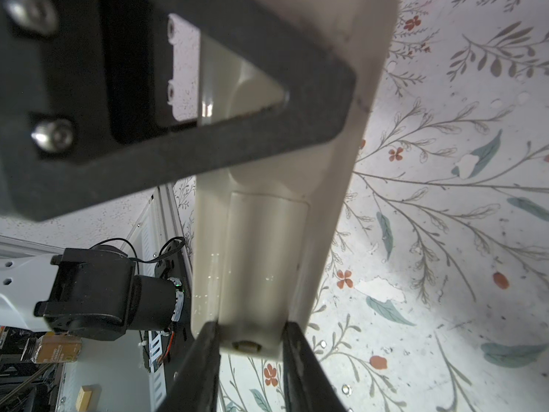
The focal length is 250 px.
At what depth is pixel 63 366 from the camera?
2.059 ft

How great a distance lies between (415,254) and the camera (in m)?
0.181

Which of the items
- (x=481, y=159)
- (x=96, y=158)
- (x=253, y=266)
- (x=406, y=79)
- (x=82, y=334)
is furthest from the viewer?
(x=82, y=334)

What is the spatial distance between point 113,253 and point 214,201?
0.861ft

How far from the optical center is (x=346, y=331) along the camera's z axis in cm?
19.5

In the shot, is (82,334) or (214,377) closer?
(214,377)

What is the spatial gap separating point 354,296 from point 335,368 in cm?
5.1

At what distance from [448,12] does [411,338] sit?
245 millimetres

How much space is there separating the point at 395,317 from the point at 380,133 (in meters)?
0.139

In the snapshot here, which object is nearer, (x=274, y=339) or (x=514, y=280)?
(x=274, y=339)

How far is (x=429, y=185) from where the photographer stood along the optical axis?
0.620 ft

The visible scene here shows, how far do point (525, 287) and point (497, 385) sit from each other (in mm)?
49

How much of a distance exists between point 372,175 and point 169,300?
27.5 cm

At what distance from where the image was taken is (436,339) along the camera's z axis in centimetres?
16.1

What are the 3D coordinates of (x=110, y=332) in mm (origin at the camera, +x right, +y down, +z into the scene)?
(-176, 126, 255)

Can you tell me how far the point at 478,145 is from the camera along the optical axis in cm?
17.7

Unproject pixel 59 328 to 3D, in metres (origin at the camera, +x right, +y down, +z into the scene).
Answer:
(-0.221, 0.118, 0.239)

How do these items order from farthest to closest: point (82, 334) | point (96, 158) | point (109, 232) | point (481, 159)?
1. point (109, 232)
2. point (82, 334)
3. point (481, 159)
4. point (96, 158)

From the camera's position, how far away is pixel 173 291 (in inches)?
12.73

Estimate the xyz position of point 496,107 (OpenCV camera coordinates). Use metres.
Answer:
(0.146, -0.062, 0.177)

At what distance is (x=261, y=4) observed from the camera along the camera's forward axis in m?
0.047

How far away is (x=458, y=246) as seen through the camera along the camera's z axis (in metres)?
0.167

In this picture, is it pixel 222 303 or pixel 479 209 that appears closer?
pixel 222 303
